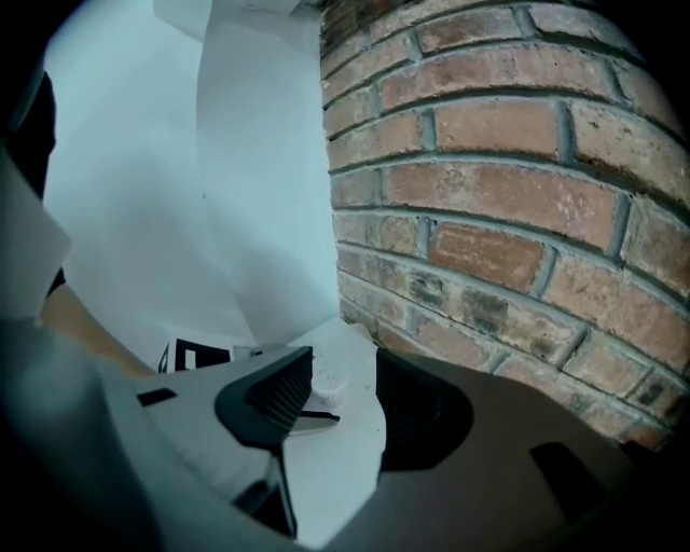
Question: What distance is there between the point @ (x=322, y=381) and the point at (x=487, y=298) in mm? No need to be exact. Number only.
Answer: 249

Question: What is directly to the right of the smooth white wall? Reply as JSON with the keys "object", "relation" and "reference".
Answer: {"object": "brick wall", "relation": "right of", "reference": "smooth white wall"}

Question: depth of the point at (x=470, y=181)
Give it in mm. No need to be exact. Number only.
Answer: 110

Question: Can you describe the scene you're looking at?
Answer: I'm looking through a wide-angle view with dark, rounded edges at a corner where a smooth white surface meets a brick wall. My gripper's two dark ridged fingertips are at the bottom, with a small whitish round object visible between them.

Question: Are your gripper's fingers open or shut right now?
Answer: Open

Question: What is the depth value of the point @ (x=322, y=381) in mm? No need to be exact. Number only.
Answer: 229

